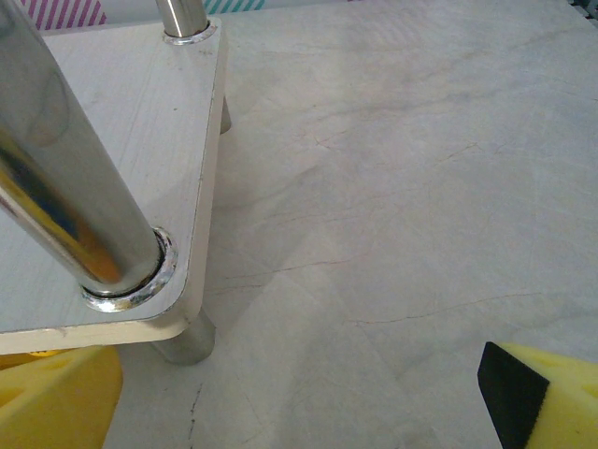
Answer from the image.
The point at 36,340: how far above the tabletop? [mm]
60 millimetres

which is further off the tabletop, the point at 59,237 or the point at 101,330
the point at 59,237

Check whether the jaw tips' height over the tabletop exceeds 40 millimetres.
yes

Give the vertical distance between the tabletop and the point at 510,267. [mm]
0 millimetres

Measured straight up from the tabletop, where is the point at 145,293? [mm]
66 millimetres

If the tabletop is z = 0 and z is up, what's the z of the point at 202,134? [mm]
64 millimetres

